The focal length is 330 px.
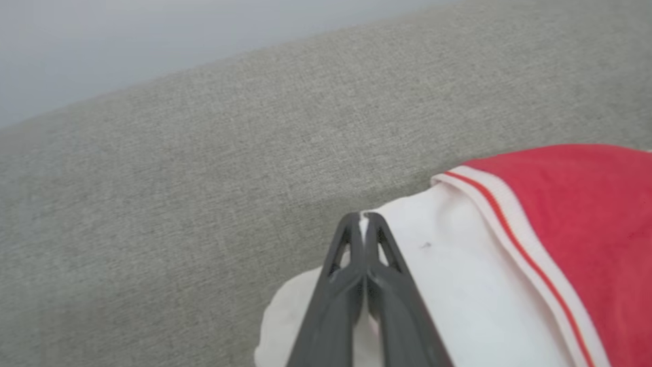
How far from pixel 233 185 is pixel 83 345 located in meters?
0.10

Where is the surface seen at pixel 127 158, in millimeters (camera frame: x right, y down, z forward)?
(-120, -16, 217)

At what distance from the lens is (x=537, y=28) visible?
226 mm

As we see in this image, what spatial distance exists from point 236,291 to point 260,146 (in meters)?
0.08

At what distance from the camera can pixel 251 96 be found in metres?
0.23

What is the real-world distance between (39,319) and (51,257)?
32mm

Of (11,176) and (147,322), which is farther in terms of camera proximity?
(11,176)

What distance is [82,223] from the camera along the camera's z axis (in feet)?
0.66

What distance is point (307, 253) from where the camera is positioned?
174mm

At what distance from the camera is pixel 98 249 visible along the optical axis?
194mm

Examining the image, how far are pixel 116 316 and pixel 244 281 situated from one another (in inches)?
2.53

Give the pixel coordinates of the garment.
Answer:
(644, 242)

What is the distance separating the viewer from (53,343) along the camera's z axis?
176 mm

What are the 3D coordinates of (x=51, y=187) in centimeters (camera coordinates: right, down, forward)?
(-16.4, 0.2, 21.7)

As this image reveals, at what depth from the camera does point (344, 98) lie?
0.21 m

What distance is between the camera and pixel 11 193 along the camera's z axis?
22.0 centimetres
